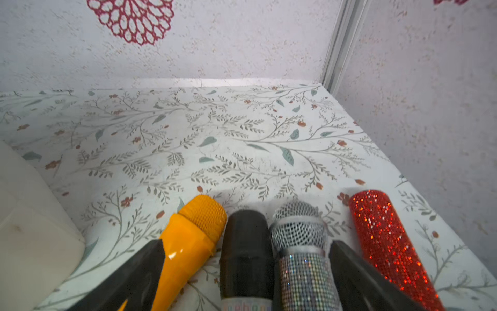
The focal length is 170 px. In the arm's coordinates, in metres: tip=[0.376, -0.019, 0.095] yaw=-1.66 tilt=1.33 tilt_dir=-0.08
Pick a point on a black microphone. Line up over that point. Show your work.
Black microphone: pixel (246, 253)
Where the gripper would land: (247, 280)
Error right in the image ~ 0.000 m
Error up in the image ~ 0.016 m
Image right, in the arm's axes = (cos(yaw), sin(yaw)) = (cos(-1.66), sin(-1.66)) = (-0.089, -0.996)
Image up, in the arm's axes = (-sin(yaw), cos(yaw)) = (0.996, -0.089)
Move = error right * image right + error up * image up = 0.000 * (-0.089, -0.996) + 0.016 * (0.996, -0.089) = (0.016, -0.001) m
Goal = tip + move = (0.376, -0.019) + (0.016, -0.001) = (0.392, -0.020) m
Length of the move = sqrt(0.016**2 + (-0.001)**2) = 0.016 m
Already lined up (within 0.02 m)? 0.016 < 0.02, so yes
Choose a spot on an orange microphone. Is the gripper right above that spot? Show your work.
Orange microphone: pixel (188, 242)
Where the gripper would land: (247, 280)
Error right in the image ~ -0.047 m
Error up in the image ~ 0.022 m
Image right, in the arm's axes = (cos(yaw), sin(yaw)) = (cos(-1.66), sin(-1.66)) = (-0.089, -0.996)
Image up, in the arm's axes = (-sin(yaw), cos(yaw)) = (0.996, -0.089)
Move = error right * image right + error up * image up = -0.047 * (-0.089, -0.996) + 0.022 * (0.996, -0.089) = (0.026, 0.045) m
Goal = tip + move = (0.376, -0.019) + (0.026, 0.045) = (0.402, 0.026) m
Length of the move = sqrt(0.026**2 + 0.045**2) = 0.052 m
Lined up (within 0.02 m)? 0.052 >= 0.02, so no
